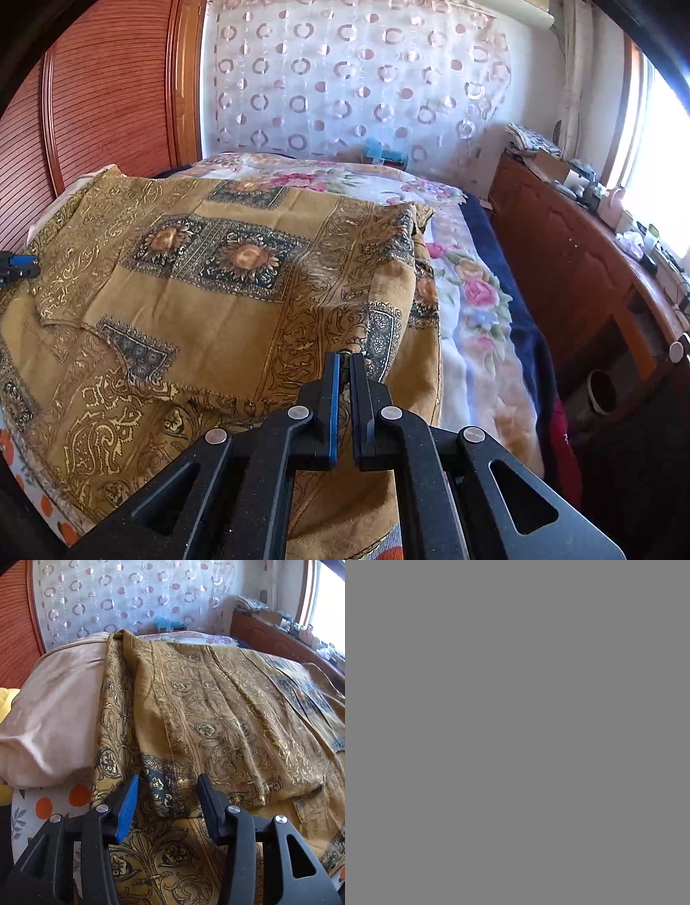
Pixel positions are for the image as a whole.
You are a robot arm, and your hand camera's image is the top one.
Prompt: please estimate depth for point (209, 182)
Options: 0.317 m | 0.218 m
Response: 0.317 m

Prompt: please estimate depth for the bed at (483, 302)
Options: 0.327 m | 0.165 m | 0.649 m
Response: 0.649 m

Prompt: please estimate depth for point (260, 175)
Options: 1.971 m | 3.346 m | 1.161 m | 0.684 m
Response: 1.161 m

Prompt: please estimate depth for point (443, 206)
Options: 1.097 m | 0.780 m
Response: 1.097 m

Prompt: please estimate depth for point (256, 282)
Options: 0.203 m | 0.144 m | 0.286 m | 0.403 m
Response: 0.203 m

Prompt: please estimate depth for point (475, 115)
Options: 1.435 m | 0.844 m | 0.497 m | 2.440 m
Response: 1.435 m

